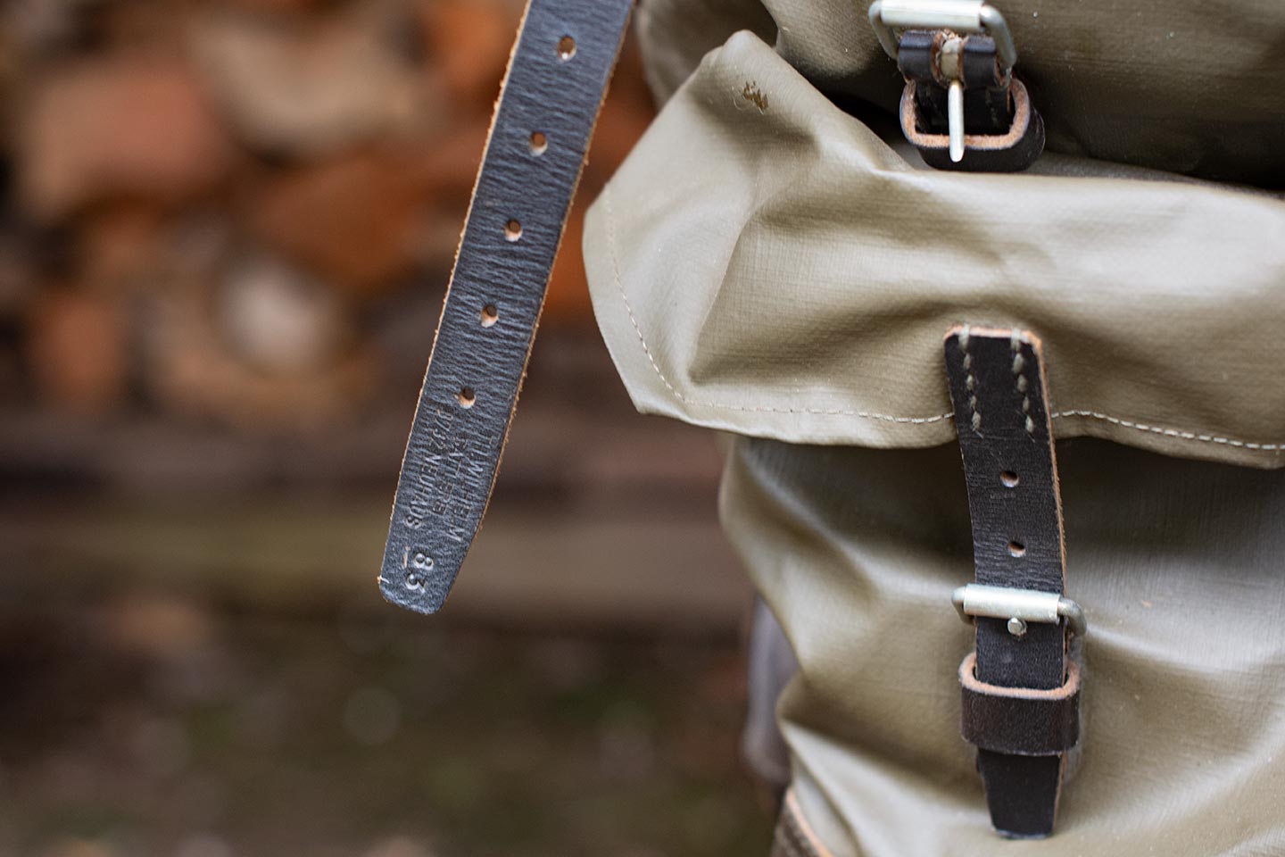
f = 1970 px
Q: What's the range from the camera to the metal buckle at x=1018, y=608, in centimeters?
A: Roughly 43.8 cm.
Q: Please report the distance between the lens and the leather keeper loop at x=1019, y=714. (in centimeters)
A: Around 44.4 cm.
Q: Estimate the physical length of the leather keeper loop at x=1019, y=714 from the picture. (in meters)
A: It comes to about 0.026 m.
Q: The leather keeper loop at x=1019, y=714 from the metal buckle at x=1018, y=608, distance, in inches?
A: ~1.0 in
